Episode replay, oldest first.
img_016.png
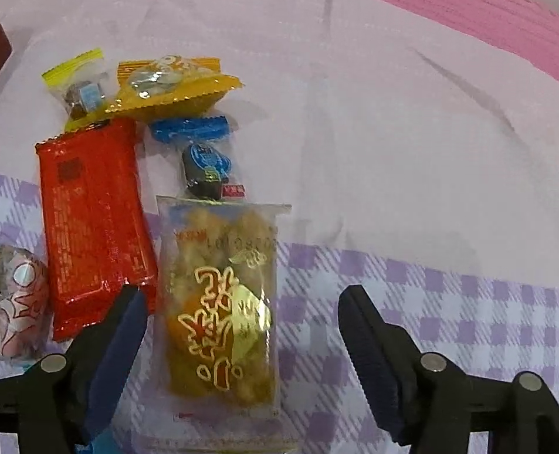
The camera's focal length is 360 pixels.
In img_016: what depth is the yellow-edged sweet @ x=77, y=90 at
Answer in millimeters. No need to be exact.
159 mm.

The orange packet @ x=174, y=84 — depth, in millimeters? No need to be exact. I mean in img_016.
147 mm.

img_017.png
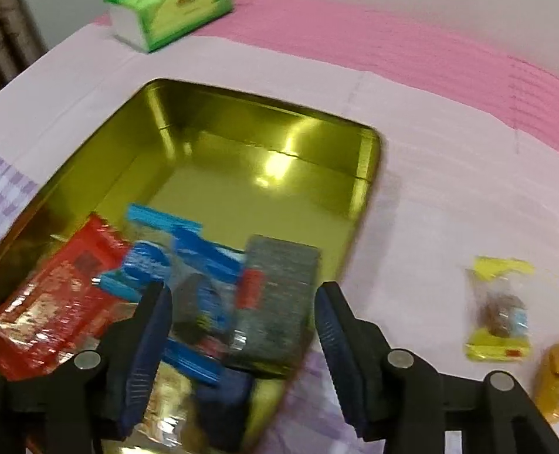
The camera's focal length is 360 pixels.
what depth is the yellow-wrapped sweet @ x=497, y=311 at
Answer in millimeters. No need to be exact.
168 mm.

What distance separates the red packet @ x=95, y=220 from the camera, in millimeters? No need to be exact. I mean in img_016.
136 mm.

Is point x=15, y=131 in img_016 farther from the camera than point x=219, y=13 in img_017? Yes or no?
No.

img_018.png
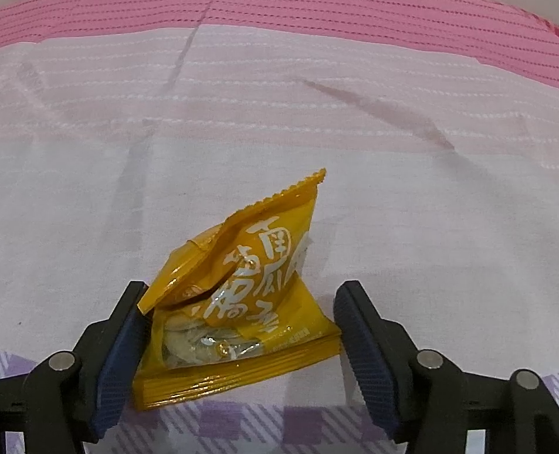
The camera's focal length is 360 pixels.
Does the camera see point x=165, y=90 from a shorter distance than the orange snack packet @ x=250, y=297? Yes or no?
No.

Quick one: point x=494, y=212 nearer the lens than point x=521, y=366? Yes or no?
No.

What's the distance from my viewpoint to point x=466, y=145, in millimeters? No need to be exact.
178 mm.

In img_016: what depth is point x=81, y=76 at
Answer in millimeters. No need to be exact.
161 mm.

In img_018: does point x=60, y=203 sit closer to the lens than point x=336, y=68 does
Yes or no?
Yes.

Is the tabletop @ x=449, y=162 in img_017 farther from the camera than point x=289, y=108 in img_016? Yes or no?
Yes.

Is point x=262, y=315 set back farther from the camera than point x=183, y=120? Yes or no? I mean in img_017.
No.

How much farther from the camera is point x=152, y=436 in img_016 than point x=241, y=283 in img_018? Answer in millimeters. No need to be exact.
30 mm.

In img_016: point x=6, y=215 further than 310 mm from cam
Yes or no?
No.

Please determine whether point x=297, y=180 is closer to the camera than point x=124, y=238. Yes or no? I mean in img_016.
No.

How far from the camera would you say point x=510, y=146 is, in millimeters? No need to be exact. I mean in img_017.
256 mm.

